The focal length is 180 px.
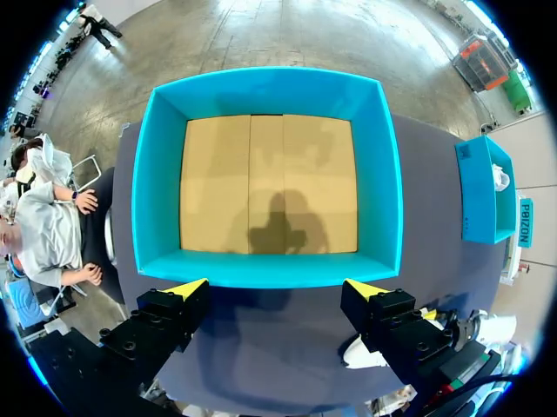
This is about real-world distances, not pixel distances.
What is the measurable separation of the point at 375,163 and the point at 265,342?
429 millimetres

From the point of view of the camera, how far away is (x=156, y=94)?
0.206m

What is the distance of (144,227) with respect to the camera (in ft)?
0.730

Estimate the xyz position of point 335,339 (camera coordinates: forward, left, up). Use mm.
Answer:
(345, -139, -300)

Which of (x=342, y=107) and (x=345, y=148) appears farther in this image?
(x=345, y=148)

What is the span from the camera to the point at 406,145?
346 millimetres

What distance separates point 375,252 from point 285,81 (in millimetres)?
309

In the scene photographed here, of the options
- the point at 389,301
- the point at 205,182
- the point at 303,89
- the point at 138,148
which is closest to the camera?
the point at 389,301

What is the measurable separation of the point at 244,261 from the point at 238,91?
284mm

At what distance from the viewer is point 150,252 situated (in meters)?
0.235

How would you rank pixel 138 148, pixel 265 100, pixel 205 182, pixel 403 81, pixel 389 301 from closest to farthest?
1. pixel 389 301
2. pixel 138 148
3. pixel 265 100
4. pixel 205 182
5. pixel 403 81

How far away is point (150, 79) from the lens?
102.7 centimetres

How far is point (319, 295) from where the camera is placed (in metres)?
0.345

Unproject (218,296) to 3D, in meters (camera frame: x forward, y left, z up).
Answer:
(0.343, 0.123, -0.175)

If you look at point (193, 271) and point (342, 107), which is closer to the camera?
point (193, 271)

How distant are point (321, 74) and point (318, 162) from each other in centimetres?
17.0

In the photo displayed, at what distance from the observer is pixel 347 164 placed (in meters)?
0.341

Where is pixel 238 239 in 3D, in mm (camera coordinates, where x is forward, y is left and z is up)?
(339, 73, -50)

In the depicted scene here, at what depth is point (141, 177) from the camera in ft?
0.704

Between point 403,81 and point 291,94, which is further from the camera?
point 403,81

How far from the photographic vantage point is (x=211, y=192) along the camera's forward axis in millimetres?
338

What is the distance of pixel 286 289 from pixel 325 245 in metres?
0.116

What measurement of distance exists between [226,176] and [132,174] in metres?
0.258
